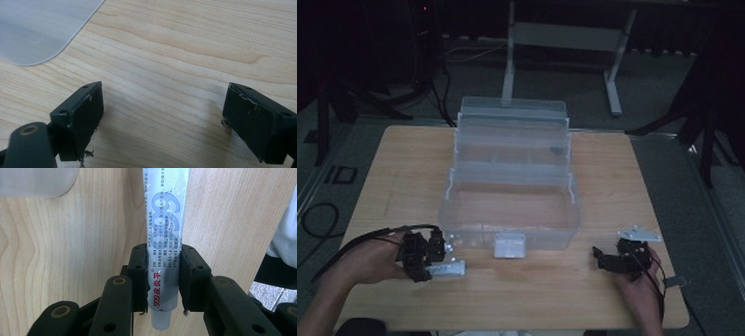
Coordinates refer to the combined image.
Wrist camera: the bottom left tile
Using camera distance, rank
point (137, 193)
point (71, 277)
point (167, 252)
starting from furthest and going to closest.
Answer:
point (71, 277), point (137, 193), point (167, 252)

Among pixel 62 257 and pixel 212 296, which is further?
pixel 62 257

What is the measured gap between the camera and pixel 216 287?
0.068 m

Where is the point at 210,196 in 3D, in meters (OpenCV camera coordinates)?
(0.053, -0.047, 0.130)

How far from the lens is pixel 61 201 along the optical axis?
0.439 ft

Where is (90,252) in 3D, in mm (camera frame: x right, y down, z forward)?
(-55, 0, 148)

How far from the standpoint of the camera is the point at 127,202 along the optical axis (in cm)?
13.3

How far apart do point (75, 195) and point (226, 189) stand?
128 mm

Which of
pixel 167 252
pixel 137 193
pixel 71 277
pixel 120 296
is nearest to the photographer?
pixel 120 296

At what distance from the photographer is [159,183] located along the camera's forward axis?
0.248 feet

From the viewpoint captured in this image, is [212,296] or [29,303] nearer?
[212,296]

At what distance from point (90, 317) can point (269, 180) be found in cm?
16.3

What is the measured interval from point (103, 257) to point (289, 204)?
0.200 m

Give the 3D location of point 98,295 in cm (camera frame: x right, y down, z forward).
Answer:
(-5.3, 4.6, 16.3)

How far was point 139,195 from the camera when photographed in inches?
5.15

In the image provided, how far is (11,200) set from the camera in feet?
0.441

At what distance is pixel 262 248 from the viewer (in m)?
0.144

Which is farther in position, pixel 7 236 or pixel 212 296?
pixel 7 236

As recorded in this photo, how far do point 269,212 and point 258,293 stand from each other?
2.940ft

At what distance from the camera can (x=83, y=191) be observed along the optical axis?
0.429ft

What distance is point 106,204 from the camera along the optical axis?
0.134 meters

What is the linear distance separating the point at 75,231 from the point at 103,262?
3.9 cm

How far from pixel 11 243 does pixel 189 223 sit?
17.0 cm
